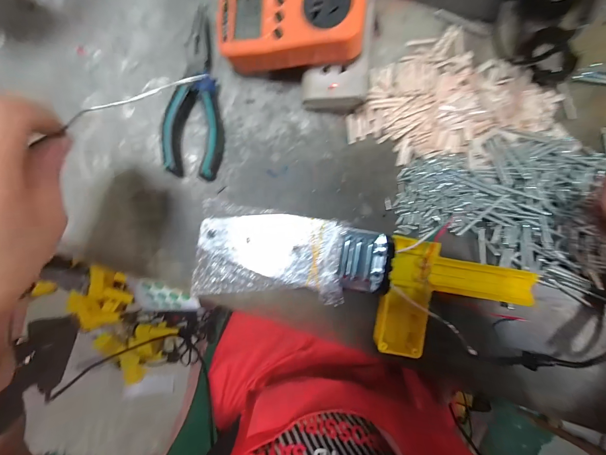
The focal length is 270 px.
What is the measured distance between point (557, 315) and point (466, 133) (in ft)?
0.777

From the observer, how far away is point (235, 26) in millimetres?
241

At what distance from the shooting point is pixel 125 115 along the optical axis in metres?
0.273

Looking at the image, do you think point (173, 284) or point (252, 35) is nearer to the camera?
point (252, 35)

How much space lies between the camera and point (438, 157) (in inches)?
11.50

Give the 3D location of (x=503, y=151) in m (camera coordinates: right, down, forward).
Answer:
(0.210, -0.080, 0.286)

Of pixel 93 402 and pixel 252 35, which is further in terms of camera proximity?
pixel 93 402

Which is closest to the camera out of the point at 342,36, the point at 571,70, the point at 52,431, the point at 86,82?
the point at 342,36

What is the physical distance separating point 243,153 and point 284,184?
0.052m

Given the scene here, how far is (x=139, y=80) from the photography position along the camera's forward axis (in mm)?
271

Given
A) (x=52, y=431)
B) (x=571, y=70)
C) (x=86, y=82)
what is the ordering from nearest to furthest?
1. (x=86, y=82)
2. (x=571, y=70)
3. (x=52, y=431)

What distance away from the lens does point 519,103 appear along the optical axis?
0.287 metres

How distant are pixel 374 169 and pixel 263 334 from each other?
0.299 meters

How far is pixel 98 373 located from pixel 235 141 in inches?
50.30

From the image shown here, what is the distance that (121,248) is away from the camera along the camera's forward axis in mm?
276

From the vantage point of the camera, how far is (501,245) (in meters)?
0.296

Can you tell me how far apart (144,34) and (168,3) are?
38 millimetres

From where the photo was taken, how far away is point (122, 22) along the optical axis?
10.56 inches

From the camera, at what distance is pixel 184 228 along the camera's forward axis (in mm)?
277

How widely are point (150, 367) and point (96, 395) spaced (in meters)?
0.293

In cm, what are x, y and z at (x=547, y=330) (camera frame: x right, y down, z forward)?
(28.2, 11.9, 31.5)

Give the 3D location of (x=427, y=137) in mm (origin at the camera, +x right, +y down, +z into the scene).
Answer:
(132, -95, 290)

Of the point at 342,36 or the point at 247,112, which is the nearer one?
the point at 342,36
